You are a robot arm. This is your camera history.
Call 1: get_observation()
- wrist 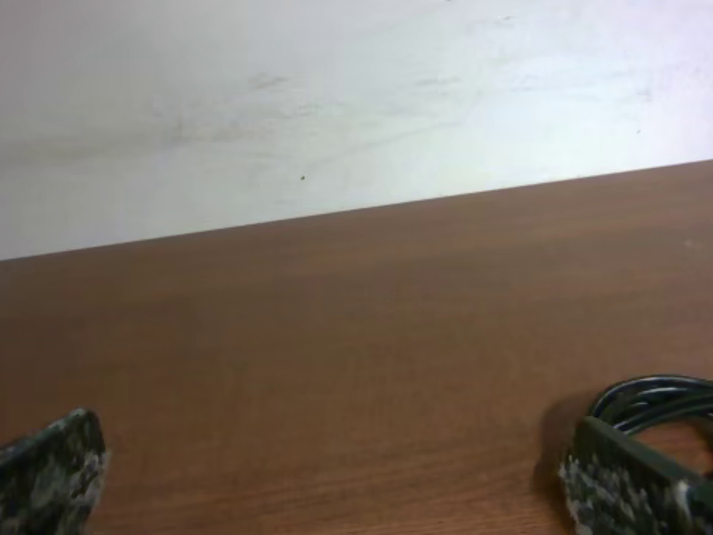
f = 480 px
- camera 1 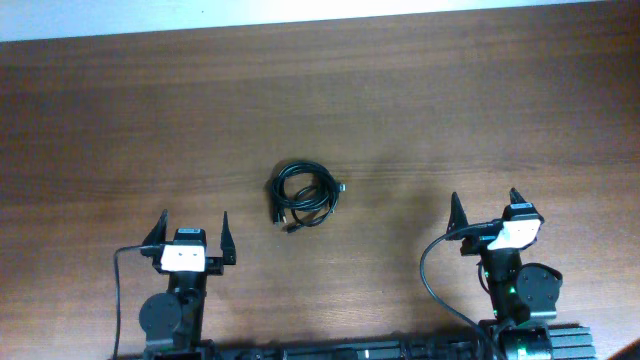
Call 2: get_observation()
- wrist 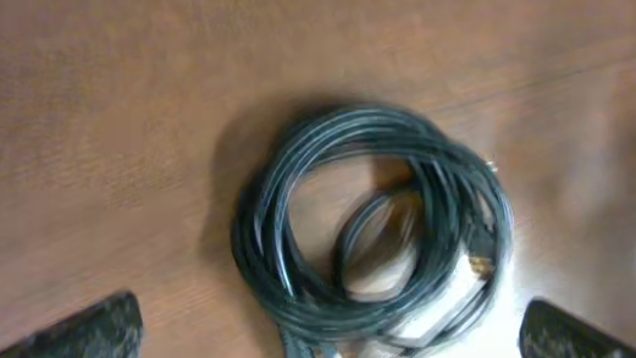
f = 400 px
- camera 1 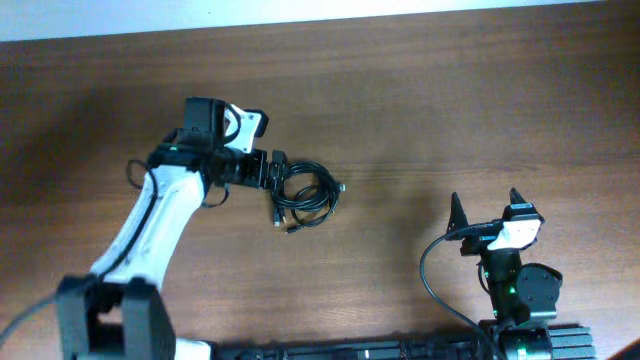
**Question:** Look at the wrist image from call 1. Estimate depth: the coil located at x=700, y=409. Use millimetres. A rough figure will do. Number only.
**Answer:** 273

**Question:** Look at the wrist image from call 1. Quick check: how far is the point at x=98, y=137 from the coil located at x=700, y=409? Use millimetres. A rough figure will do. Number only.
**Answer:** 615

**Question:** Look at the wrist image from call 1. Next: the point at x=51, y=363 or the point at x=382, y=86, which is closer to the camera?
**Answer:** point at x=51, y=363

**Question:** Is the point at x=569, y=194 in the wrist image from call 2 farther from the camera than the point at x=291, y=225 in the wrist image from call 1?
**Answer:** no

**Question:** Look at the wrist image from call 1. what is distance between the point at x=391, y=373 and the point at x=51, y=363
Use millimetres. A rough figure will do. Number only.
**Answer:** 298

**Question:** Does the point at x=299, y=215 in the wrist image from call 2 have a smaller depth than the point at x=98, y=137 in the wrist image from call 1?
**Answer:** yes

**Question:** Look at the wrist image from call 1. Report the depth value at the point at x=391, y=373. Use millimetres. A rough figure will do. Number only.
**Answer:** 358

